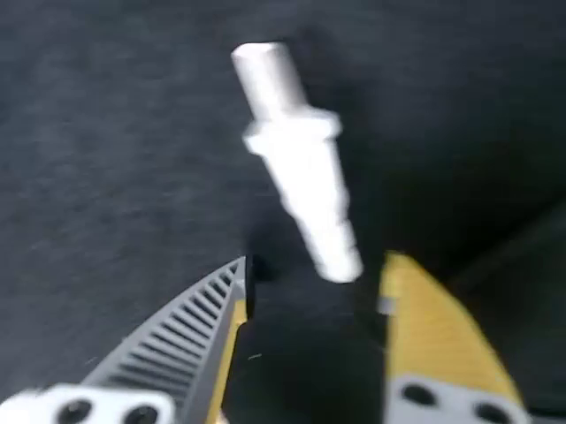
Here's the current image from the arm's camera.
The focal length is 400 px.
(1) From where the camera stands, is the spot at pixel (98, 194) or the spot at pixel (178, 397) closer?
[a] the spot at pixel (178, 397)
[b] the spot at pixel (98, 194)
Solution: [a]
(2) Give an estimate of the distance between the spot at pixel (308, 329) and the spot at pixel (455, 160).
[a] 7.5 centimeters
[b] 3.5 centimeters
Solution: [a]
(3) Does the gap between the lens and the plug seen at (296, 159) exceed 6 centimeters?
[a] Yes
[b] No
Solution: [a]
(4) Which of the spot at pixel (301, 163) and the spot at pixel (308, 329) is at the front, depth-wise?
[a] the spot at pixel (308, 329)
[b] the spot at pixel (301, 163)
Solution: [b]
